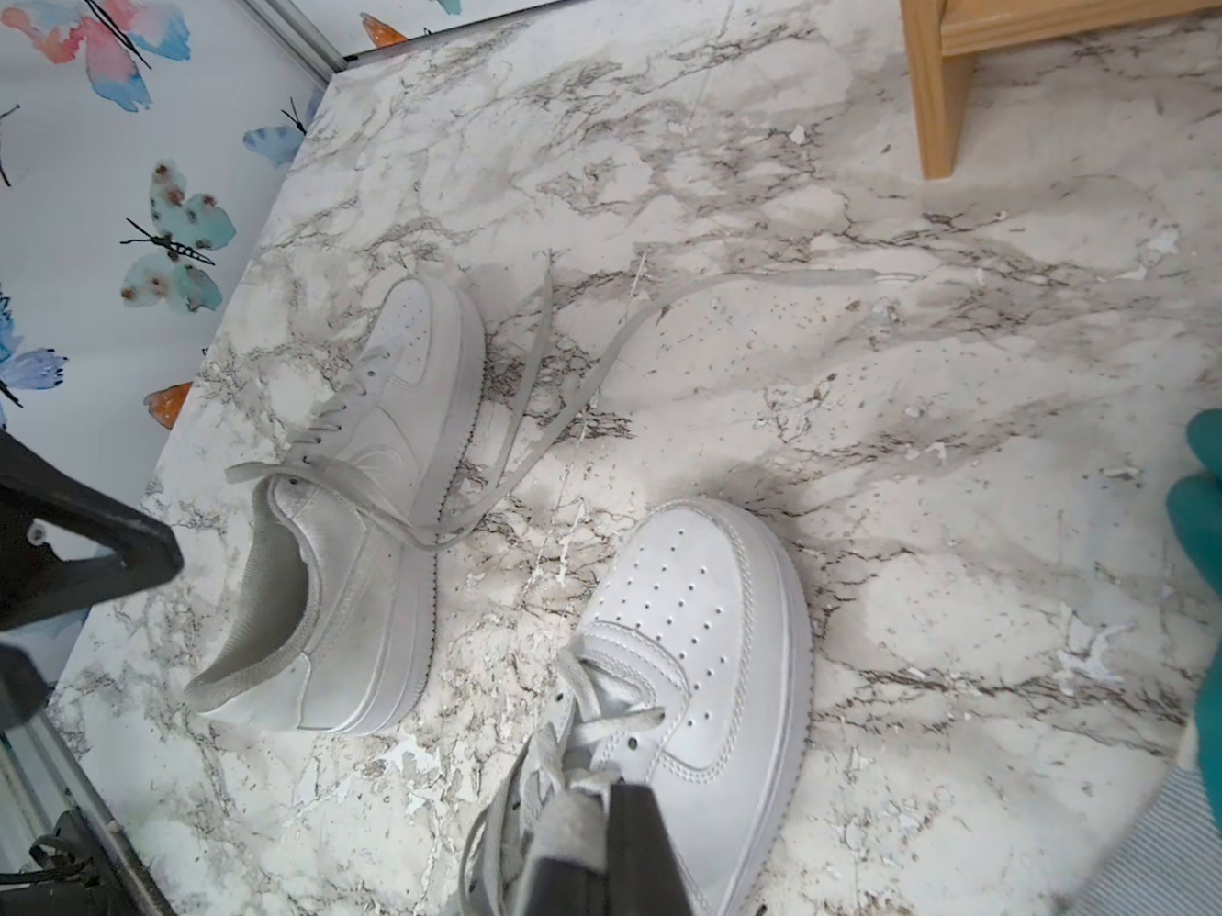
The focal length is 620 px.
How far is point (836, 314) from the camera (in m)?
0.307
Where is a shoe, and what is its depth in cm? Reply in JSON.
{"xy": [323, 660], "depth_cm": 31.2}
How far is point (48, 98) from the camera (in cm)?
57.8
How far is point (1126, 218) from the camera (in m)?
0.254
